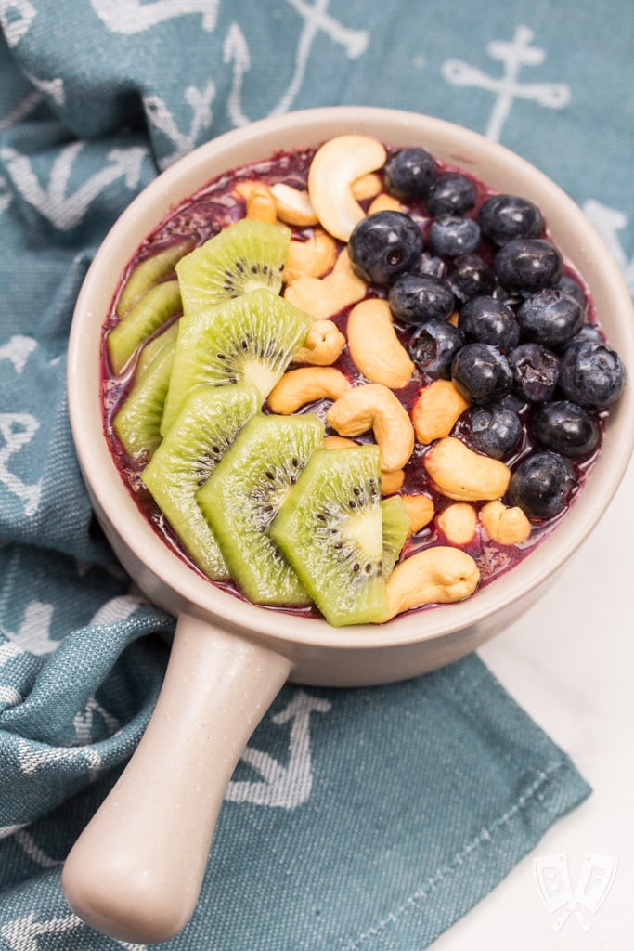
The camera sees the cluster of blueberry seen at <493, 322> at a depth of 343 mm.
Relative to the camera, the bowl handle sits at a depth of 310 mm.
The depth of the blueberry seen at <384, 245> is 347 mm.
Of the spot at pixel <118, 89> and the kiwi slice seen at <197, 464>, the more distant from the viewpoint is the spot at pixel <118, 89>.
